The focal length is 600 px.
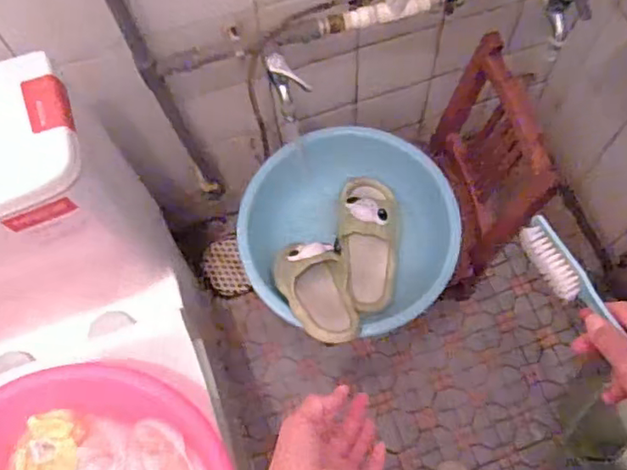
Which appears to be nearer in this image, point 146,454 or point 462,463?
point 146,454

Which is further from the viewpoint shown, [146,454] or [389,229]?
[389,229]

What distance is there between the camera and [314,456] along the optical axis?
1.335 ft

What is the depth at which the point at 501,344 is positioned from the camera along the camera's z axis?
124.3cm

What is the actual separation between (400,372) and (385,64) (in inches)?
24.48

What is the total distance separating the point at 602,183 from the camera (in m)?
1.16

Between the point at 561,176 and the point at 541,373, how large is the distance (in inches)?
16.25

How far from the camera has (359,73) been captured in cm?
103.1

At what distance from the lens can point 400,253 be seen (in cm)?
98.2

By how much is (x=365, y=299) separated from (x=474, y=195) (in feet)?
0.84

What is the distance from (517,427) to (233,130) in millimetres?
781

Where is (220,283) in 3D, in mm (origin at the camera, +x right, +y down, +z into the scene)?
(-202, 106, 1323)

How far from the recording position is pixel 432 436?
1.19m

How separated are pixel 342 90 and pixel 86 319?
1.840ft

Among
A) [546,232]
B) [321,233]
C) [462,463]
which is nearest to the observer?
[546,232]

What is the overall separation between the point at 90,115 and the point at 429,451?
867 millimetres

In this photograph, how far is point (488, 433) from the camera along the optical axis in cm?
117.2

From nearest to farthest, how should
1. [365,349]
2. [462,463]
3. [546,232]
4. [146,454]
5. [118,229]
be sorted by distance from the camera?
[546,232] → [146,454] → [118,229] → [462,463] → [365,349]

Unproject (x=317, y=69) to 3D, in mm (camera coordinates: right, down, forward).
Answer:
(8, -277, 1006)

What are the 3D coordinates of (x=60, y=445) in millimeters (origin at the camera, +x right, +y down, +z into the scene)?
(-315, 264, 774)

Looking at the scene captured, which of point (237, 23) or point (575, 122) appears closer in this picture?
point (237, 23)

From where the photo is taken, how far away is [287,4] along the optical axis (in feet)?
2.78

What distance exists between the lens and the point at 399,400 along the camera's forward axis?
121.9 centimetres
